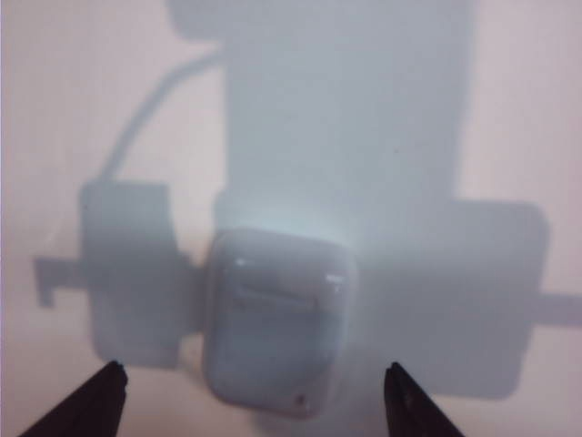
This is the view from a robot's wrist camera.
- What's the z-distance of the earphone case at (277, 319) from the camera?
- 12.3cm
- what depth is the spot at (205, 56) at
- 12.2cm
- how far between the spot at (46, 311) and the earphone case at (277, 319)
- 8.6cm
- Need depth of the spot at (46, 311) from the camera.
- 14.7cm
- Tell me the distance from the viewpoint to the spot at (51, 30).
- 12.5cm
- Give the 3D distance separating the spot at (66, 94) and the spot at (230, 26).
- 5.6cm
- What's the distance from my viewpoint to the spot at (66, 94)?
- 12.9cm
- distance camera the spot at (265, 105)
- 12.4cm
